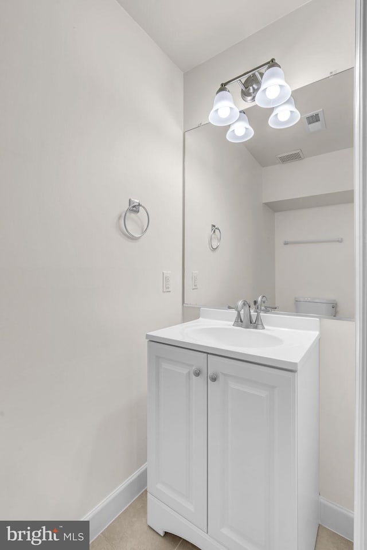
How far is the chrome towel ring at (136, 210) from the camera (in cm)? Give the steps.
Edge pixels: (136, 199), (136, 240)
Actual size ~ 20.2 cm
Size in pixels = 240 - 199 = 41 px
Focal length ~ 270 px
Distance from the camera = focal length * actual size / size in pixels = 270 * 20.2 / 41 = 133.0 cm
